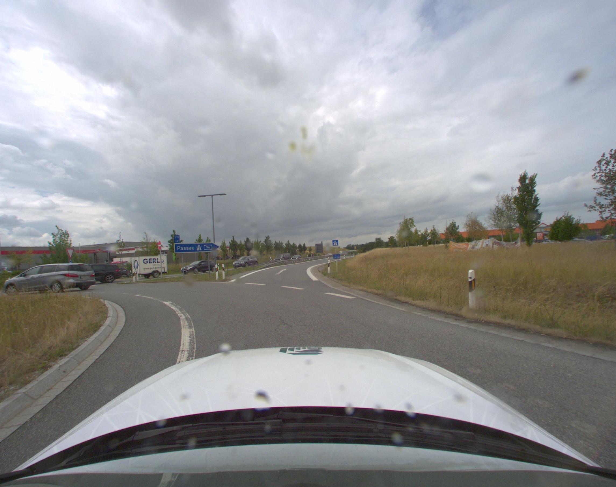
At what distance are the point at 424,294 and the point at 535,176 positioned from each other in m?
22.1

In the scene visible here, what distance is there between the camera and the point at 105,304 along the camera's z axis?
7885mm

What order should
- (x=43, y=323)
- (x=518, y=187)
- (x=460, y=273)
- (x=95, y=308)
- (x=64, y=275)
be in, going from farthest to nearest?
(x=518, y=187) > (x=64, y=275) > (x=460, y=273) > (x=95, y=308) > (x=43, y=323)

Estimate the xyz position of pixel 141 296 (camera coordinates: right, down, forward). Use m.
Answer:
(-6.78, 2.12, 10.24)

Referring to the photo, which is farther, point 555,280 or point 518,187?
point 518,187

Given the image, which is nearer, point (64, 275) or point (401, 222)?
point (64, 275)

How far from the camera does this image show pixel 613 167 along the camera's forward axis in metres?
16.0

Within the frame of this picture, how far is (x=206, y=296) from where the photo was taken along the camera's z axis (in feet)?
31.7

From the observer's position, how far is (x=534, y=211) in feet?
72.5

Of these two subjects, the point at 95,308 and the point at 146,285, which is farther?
the point at 146,285

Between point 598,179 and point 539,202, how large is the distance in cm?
639

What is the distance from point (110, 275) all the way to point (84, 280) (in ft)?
27.2

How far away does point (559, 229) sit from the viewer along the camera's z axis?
42.6 meters

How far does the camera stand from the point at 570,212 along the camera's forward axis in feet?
121

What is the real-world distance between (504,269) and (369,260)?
1587 cm

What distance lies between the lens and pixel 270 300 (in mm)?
8242

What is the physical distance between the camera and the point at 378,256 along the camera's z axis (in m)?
28.1

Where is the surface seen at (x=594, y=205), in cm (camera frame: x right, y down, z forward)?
(1721, -226, 1653)

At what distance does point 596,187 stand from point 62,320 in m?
26.8

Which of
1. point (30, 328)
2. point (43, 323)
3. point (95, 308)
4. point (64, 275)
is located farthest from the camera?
point (64, 275)

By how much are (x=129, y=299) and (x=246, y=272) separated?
14.6m

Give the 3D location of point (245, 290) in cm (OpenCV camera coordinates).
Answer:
(-264, 194, 1068)

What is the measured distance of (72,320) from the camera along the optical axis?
18.7 ft
